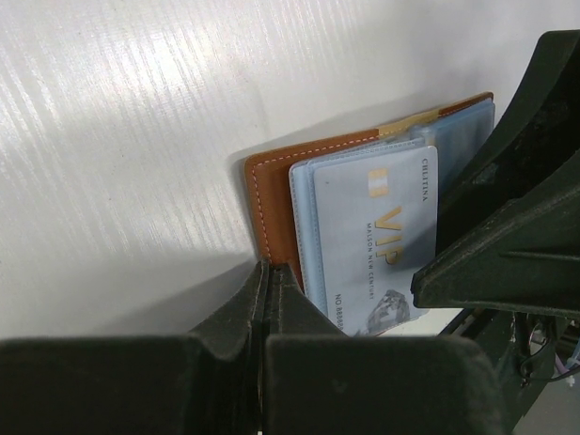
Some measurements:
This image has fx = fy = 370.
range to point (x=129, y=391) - 3 cm
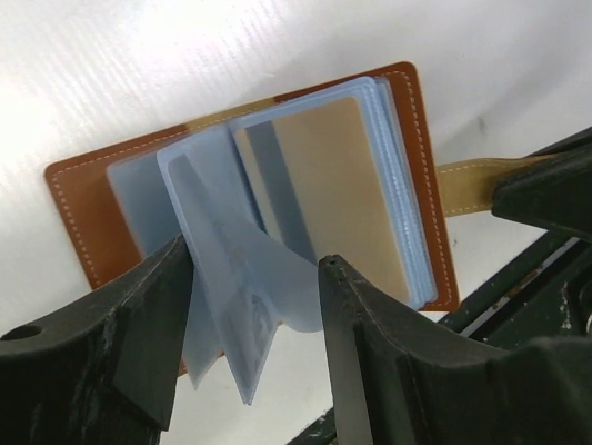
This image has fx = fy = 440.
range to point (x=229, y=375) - 21 cm
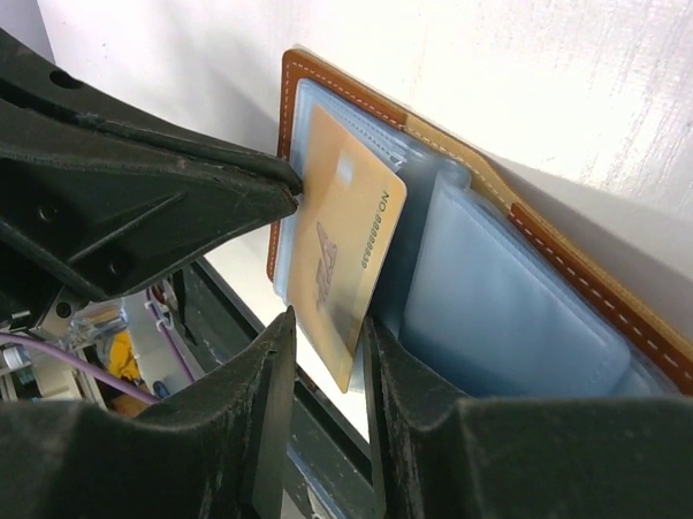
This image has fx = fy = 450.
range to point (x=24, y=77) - 14 cm
